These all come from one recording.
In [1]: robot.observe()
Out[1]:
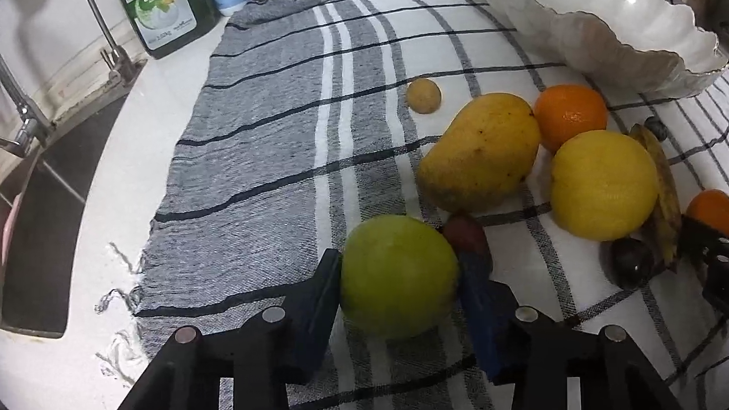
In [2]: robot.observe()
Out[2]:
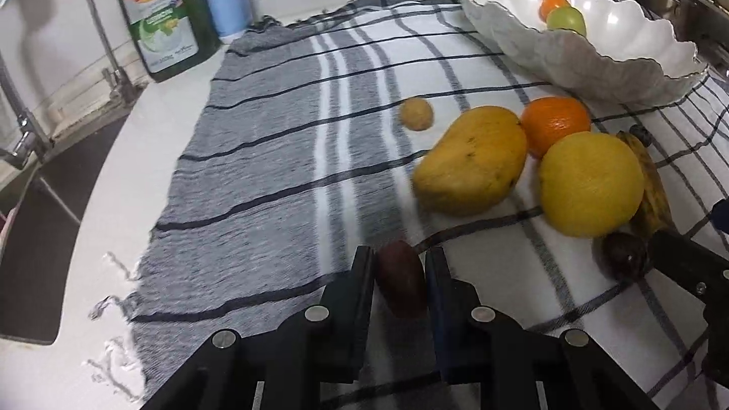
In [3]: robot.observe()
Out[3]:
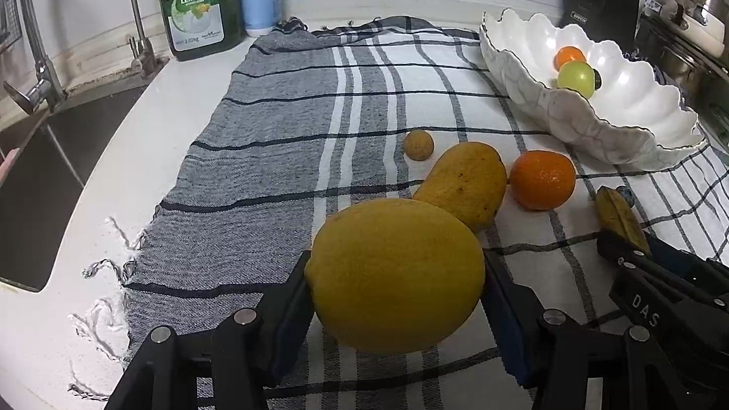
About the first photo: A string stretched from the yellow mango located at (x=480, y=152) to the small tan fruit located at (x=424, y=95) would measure 6.7 cm.
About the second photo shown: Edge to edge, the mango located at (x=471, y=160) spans 4.6 cm.
